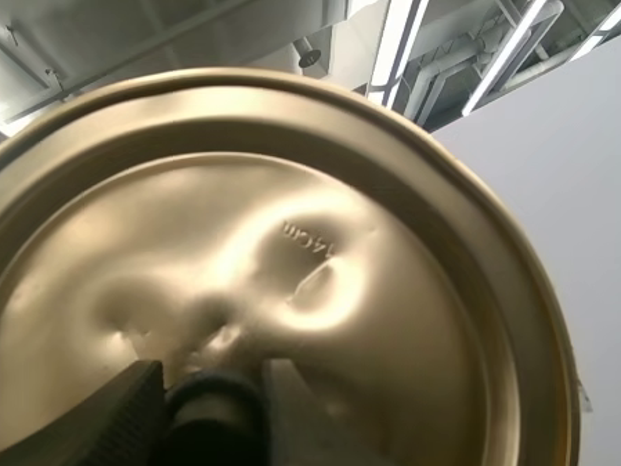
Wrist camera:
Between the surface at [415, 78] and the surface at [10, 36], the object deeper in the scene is the surface at [415, 78].
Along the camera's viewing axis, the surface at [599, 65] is 0.59 m out.
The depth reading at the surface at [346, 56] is 3.02 m.
